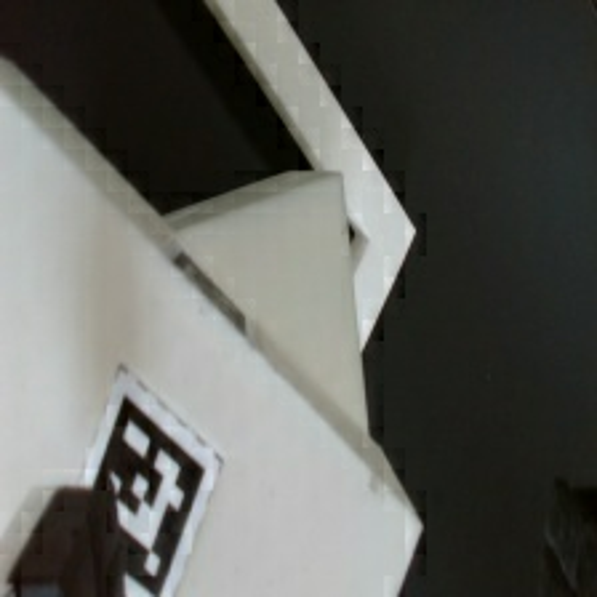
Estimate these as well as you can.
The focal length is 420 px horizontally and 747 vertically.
### Please report the distance between the lens and the spot at pixel (542, 238). Use millimetres.
288 millimetres

### What's the depth to the spot at pixel (387, 198) in millimetres?
240 millimetres

### For the spot at pixel (3, 513) and the spot at pixel (342, 358), whose distance to the camera is larger?
the spot at pixel (342, 358)

### Work out how far the spot at pixel (430, 49) is from the camera's viewpoint. Use millimetres.
265 millimetres

### The spot at pixel (481, 473) vs the spot at pixel (54, 150): how much deeper into the scene is the first in millimetres?
212 millimetres

### What distance is there between the spot at pixel (54, 150) and the spot at pixel (3, 513) in millimetres?
44 millimetres

